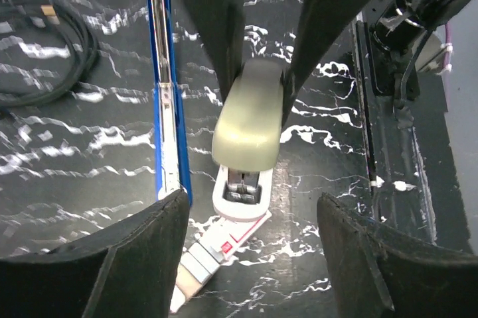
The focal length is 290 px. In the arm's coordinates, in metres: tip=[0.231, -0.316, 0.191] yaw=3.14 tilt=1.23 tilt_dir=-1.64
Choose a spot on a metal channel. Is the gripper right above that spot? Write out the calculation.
Metal channel: pixel (168, 136)
Going straight down, the gripper lands at: (251, 195)
Error right in the picture ≈ -0.067 m
Error up in the picture ≈ 0.095 m
Picture right, in the arm's axes = (cos(yaw), sin(yaw)) = (cos(3.14), sin(3.14)) = (-1.000, 0.002)
Picture up, in the arm's axes = (-sin(yaw), cos(yaw)) = (-0.002, -1.000)
Move = error right × picture right + error up × picture up = -0.067 × (-1.000, 0.002) + 0.095 × (-0.002, -1.000) = (0.067, -0.095) m
Target = tip + move = (0.231, -0.316) + (0.067, -0.095) = (0.298, -0.411) m
Length of the move = √(0.067² + (-0.095)²) = 0.116 m
Lined up (within 0.02 m)? 0.116 ≥ 0.02, so no
